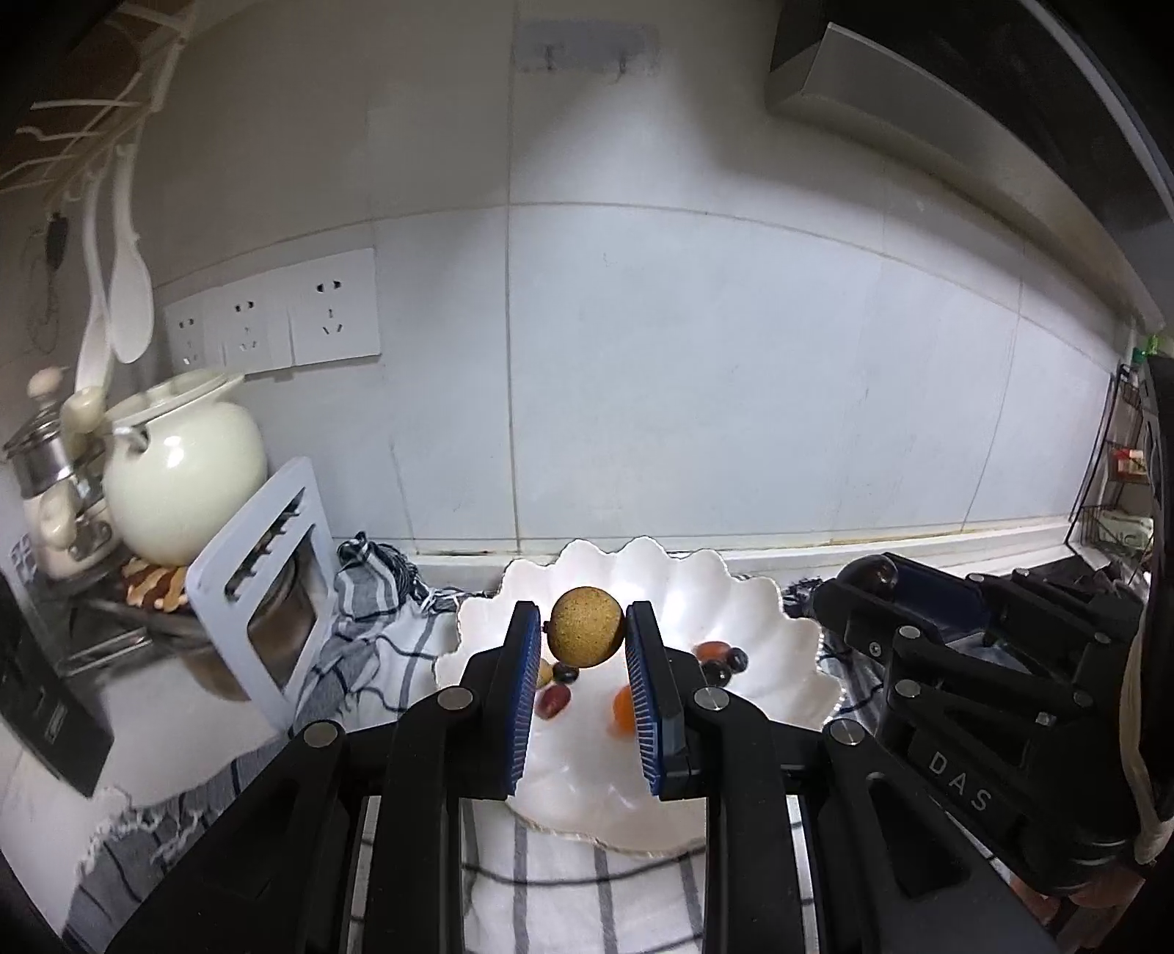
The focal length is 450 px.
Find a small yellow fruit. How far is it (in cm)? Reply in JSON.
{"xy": [585, 630], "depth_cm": 11.4}
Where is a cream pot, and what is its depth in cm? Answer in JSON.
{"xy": [205, 475], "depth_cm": 23.7}
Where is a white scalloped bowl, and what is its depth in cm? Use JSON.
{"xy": [585, 787], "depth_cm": 25.7}
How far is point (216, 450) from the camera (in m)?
0.245
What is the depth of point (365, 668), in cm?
32.4
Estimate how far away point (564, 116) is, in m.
0.246
